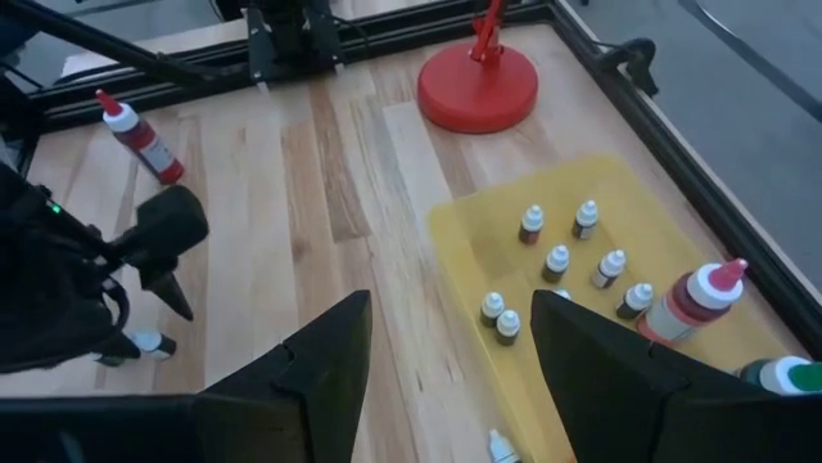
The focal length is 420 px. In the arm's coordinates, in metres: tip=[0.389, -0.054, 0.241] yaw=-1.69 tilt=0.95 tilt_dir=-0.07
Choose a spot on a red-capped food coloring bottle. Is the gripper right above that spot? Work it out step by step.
Red-capped food coloring bottle: at (132, 130)
Spot straight below the gripper: (445, 443)
Error right in the picture: about -0.308 m
Error up in the picture: about 0.277 m
Picture right, in the arm's axes = (cos(yaw), sin(yaw)) = (cos(-1.69), sin(-1.69)) = (-0.119, -0.993)
Picture up, in the arm's axes = (-sin(yaw), cos(yaw)) = (0.993, -0.119)
Move = error right * picture right + error up * picture up = -0.308 * (-0.119, -0.993) + 0.277 * (0.993, -0.119) = (0.312, 0.273) m
New position = tip + move = (0.389, -0.054) + (0.312, 0.273) = (0.701, 0.219) m
Distance to move = sqrt(0.312^2 + 0.273^2) = 0.415 m
Lined up (within 0.02 m)? 0.415 >= 0.02, so no
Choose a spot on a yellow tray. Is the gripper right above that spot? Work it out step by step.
Yellow tray: at (489, 264)
Spot straight below the gripper: (445, 443)
Error right in the picture: about 0.048 m
Error up in the picture: about 0.154 m
Picture right, in the arm's axes = (cos(yaw), sin(yaw)) = (cos(-1.69), sin(-1.69)) = (-0.119, -0.993)
Picture up, in the arm's axes = (-sin(yaw), cos(yaw)) = (0.993, -0.119)
Move = error right * picture right + error up * picture up = 0.048 * (-0.119, -0.993) + 0.154 * (0.993, -0.119) = (0.147, -0.066) m
New position = tip + move = (0.389, -0.054) + (0.147, -0.066) = (0.536, -0.120) m
Distance to move = sqrt(0.147^2 + (-0.066)^2) = 0.161 m
Lined up (within 0.02 m)? 0.161 >= 0.02, so no
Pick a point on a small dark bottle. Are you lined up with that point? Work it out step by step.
Small dark bottle: at (532, 219)
Spot straight below the gripper: (445, 443)
Error right in the picture: about 0.086 m
Error up in the picture: about 0.181 m
Picture right, in the arm's axes = (cos(yaw), sin(yaw)) = (cos(-1.69), sin(-1.69)) = (-0.119, -0.993)
Picture up, in the arm's axes = (-sin(yaw), cos(yaw)) = (0.993, -0.119)
Move = error right * picture right + error up * picture up = 0.086 * (-0.119, -0.993) + 0.181 * (0.993, -0.119) = (0.169, -0.107) m
New position = tip + move = (0.389, -0.054) + (0.169, -0.107) = (0.558, -0.161) m
Distance to move = sqrt(0.169^2 + (-0.107)^2) = 0.200 m
Lined up (within 0.02 m)? 0.200 >= 0.02, so no
